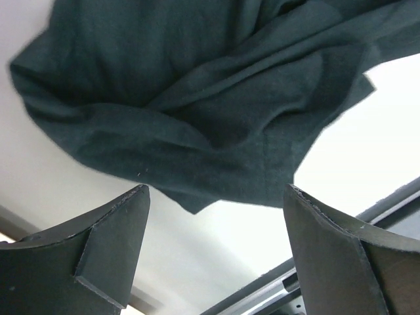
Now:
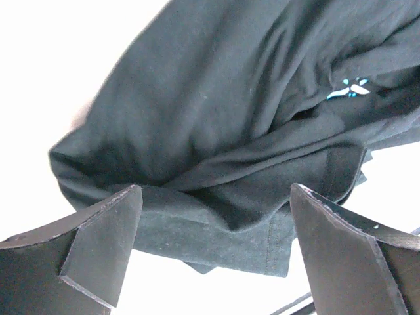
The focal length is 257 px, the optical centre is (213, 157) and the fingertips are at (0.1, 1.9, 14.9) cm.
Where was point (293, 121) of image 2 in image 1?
[281, 15]
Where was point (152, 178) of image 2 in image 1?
[129, 98]
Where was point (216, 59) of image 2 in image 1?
out of view
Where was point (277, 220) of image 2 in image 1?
[271, 139]
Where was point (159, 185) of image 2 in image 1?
[137, 106]
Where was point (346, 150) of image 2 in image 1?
[345, 50]
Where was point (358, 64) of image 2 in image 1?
out of view
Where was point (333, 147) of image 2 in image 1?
[330, 47]
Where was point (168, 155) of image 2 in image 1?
[144, 70]
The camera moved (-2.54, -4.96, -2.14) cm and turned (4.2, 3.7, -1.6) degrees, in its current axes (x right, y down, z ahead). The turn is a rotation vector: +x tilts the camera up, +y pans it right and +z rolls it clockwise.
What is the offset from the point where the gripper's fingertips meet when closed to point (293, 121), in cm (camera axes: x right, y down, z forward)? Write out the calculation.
Same point in image 1: (281, 15)
Lens distortion: small
Without the rotation = (281, 15) rotated by (-4.2, -3.7, 1.6) degrees = (265, 42)
Disparity in y = 42 - 121 = -79 px
Pixels from centre = 42 - 157 = -115 px
Depth = (focal length × move down - pixels from centre × move ahead) / disparity = (257 × (-4.96) - (-115) × (-2.14)) / (-79) = (-1274.72 - 246.1) / (-79) = -1520.82 / (-79) = 19.3 cm
Right of the camera = (x - centre x) × depth / focal length = (293 - 213) × 19.3 / 257 = 6.0 cm
Down from the camera = (y - centre y) × depth / focal length = (121 - 157) × 19.3 / 257 = -2.7 cm
Offset = (right, down, depth) - fingertips = (6.0, -2.7, 19.3) - (0.1, 1.9, 14.9) = (5.9, -4.6, 4.4) cm
Between the fingers? no
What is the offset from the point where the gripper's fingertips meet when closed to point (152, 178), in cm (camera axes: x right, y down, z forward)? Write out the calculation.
Same point in image 1: (129, 98)
Lens distortion: small
Without the rotation = (129, 98) rotated by (-4.2, -3.7, 1.6) degrees = (113, 114)
Disparity in y = 114 - 178 = -64 px
Pixels from centre = 114 - 157 = -43 px
Depth = (focal length × move down - pixels from centre × move ahead) / disparity = (257 × (-4.96) - (-43) × (-2.14)) / (-64) = (-1274.72 - 92.02) / (-64) = -1366.74 / (-64) = 21.4 cm
Right of the camera = (x - centre x) × depth / focal length = (152 - 213) × 21.4 / 257 = -5.1 cm
Down from the camera = (y - centre y) × depth / focal length = (178 - 157) × 21.4 / 257 = 1.7 cm
Offset = (right, down, depth) - fingertips = (-5.1, 1.7, 21.4) - (0.1, 1.9, 14.9) = (-5.2, -0.2, 6.5) cm
Between the fingers? no
